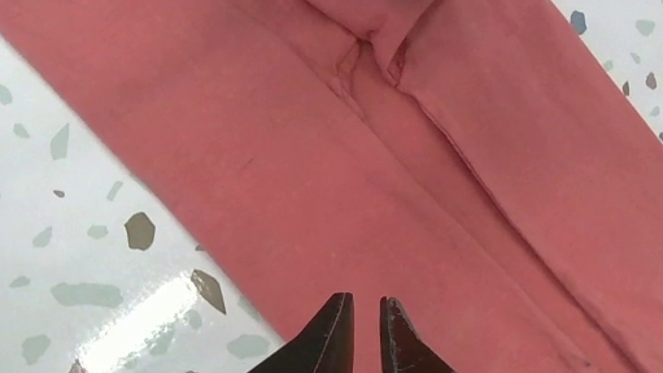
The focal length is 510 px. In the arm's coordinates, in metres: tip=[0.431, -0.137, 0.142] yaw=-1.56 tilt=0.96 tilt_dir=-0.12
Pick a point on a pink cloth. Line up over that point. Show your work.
Pink cloth: pixel (354, 96)
Where the gripper would land: (330, 290)
Error right in the image ≈ 0.012 m
Error up in the image ≈ 0.107 m
Image right, in the arm's axes = (cos(yaw), sin(yaw)) = (cos(-1.56), sin(-1.56)) = (0.011, -1.000)
Image up, in the arm's axes = (-sin(yaw), cos(yaw)) = (1.000, 0.011)
Move = error right * image right + error up * image up = 0.012 * (0.011, -1.000) + 0.107 * (1.000, 0.011) = (0.107, -0.011) m
New position = tip + move = (0.431, -0.137) + (0.107, -0.011) = (0.538, -0.148) m
Distance to move = sqrt(0.107^2 + (-0.011)^2) = 0.108 m
Lined up to begin with (within 0.02 m)? 0.108 >= 0.02, so no
